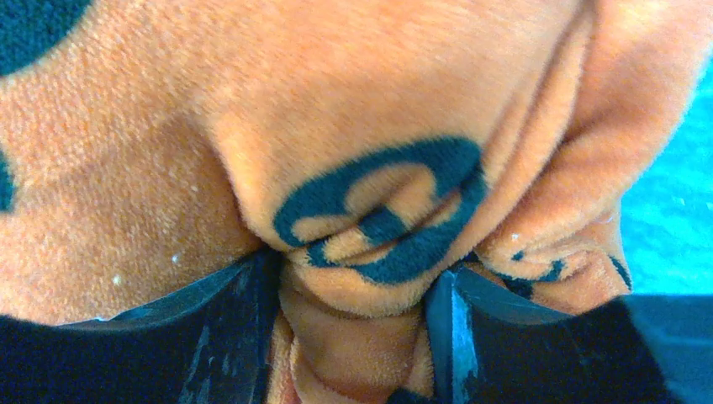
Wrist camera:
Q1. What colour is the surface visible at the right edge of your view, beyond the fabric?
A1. Bright turquoise blue

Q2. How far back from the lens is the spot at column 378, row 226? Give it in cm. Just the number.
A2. 9.9

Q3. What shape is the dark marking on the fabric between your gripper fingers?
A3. It is a rounded, curling shape, a bit like a swirl.

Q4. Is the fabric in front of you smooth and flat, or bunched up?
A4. Bunched up

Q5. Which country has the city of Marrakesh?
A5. Morocco

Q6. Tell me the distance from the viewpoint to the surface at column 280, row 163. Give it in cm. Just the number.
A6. 9.3

